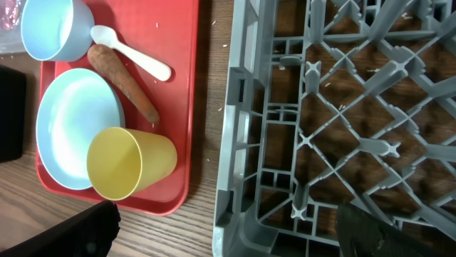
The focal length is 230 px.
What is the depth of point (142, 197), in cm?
32.5
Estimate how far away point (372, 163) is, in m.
0.227
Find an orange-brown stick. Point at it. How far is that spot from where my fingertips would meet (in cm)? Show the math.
Where the fingertips would meet: at (225, 213), depth ≈ 9.5 cm
Orange-brown stick: at (105, 61), depth ≈ 31.3 cm
Ahead = object depth - fingertip depth = 31.3 - 9.5 = 21.8 cm
Right of the fingertips ≈ -16.4 cm
Down from the fingertips ≈ -12.5 cm
Total distance = √(ahead² + right² + down²) = √(21.8² + (-16.4)² + (-12.5)²) = 30.0 cm
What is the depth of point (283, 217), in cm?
24.9
